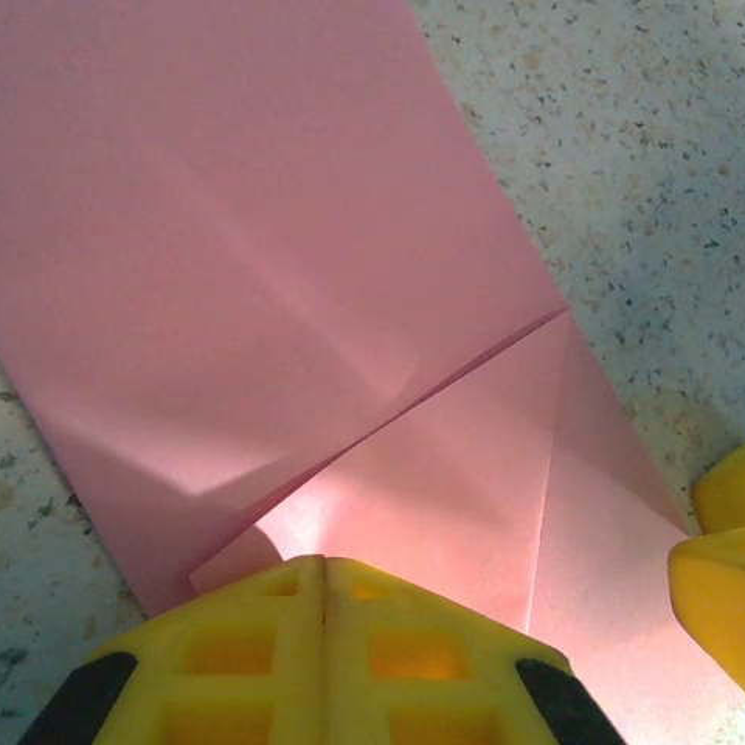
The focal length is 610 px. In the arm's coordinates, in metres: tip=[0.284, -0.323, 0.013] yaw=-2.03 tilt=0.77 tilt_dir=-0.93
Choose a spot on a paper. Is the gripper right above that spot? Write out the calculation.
Paper: at (222, 264)
Where the gripper would land: (315, 590)
Gap right in the image ≈ -0.017 m
Gap up in the image ≈ 0.052 m
Image right, in the arm's axes = (cos(yaw), sin(yaw)) = (cos(-2.03), sin(-2.03)) = (-0.443, -0.896)
Image up, in the arm's axes = (-sin(yaw), cos(yaw)) = (0.896, -0.443)
Move = gap right * image right + gap up * image up = -0.017 * (-0.443, -0.896) + 0.052 * (0.896, -0.443) = (0.054, -0.008) m
Target = tip + move = (0.284, -0.323) + (0.054, -0.008) = (0.338, -0.331) m
Length of the move = sqrt(0.054^2 + (-0.008)^2) = 0.055 m
Lined up (within 0.02 m)? 0.055 >= 0.02, so no
